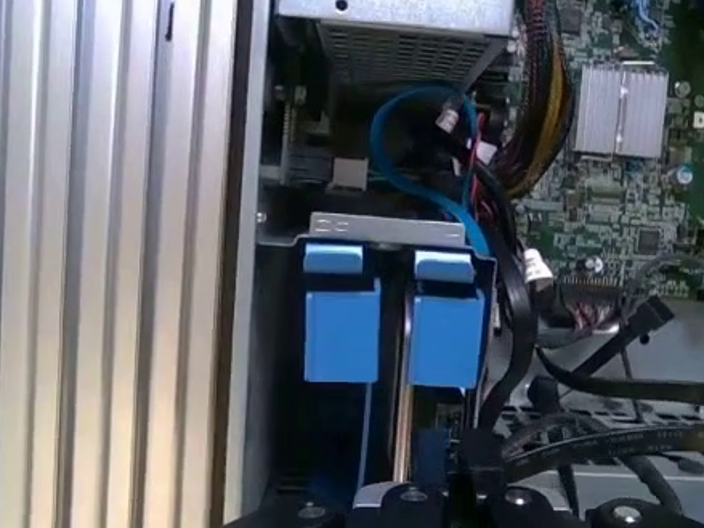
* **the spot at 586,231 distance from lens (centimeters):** 31.1
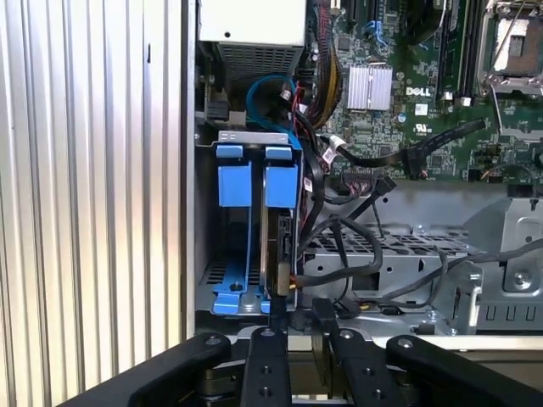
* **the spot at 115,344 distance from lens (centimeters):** 38.7
